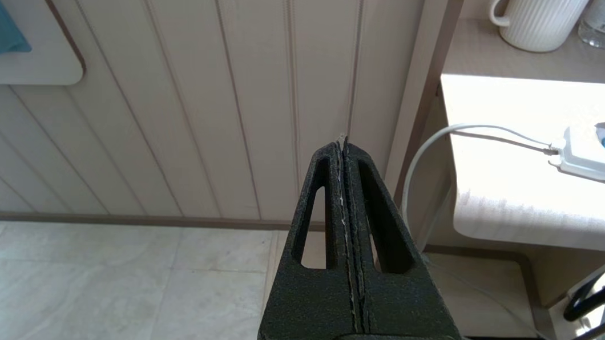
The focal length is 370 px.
1. What's the depth of the spot at pixel (x=261, y=164) in this frame?
85.7 cm.
2. Give an estimate of the distance between the spot at pixel (x=247, y=234) and the spot at pixel (x=264, y=29).
Around 62.5 cm, point to point.
3. Looking at this photo, what's the depth of the spot at pixel (x=265, y=214)?
Looks like 101.8 cm.
4. Find the distance between the spot at pixel (x=264, y=29) and the camera.
The depth is 60.1 cm.
5. The spot at pixel (x=128, y=42) is less than 30 cm from camera, true?
No
6. How far does the spot at pixel (x=254, y=55) lie from the point of view of this shot?
Approximately 63.9 cm.
7. Quick one: the spot at pixel (x=247, y=234) nearer the lens than the spot at pixel (x=203, y=114)?
No
